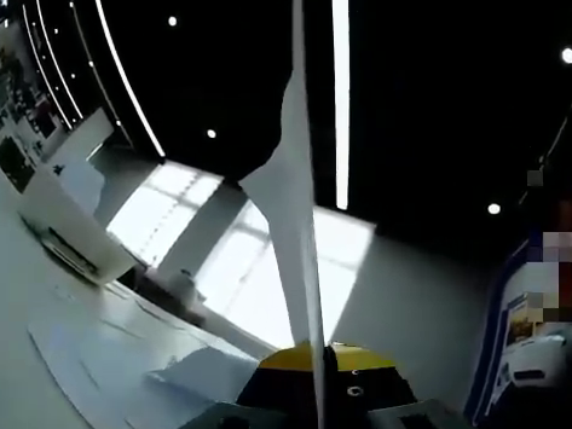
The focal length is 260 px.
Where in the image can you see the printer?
(63, 235)

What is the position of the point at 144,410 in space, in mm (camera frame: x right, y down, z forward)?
(-171, 212, 189)

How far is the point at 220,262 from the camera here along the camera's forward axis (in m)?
3.007

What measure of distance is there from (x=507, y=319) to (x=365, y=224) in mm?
1971

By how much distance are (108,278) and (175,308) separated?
1791 millimetres

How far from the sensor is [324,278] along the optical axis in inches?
103.64

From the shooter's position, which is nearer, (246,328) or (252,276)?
(246,328)

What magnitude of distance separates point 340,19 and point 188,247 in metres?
3.033

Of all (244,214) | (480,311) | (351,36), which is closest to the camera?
(351,36)

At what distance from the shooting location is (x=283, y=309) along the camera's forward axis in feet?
8.404

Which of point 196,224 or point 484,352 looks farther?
point 196,224

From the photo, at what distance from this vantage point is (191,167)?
425.7 centimetres

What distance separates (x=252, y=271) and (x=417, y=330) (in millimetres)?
1915

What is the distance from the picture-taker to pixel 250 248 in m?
3.075

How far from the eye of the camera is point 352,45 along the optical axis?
1.416 m

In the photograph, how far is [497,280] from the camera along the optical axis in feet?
6.473

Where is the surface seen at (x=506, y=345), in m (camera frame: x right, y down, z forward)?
(1.667, 1.016, 1.217)

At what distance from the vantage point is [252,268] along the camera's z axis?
9.512 ft
